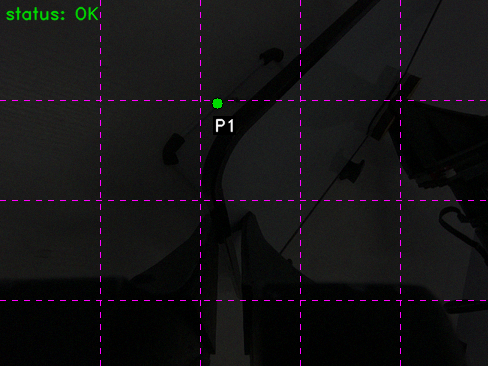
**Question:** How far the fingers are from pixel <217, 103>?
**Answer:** 14.2 cm

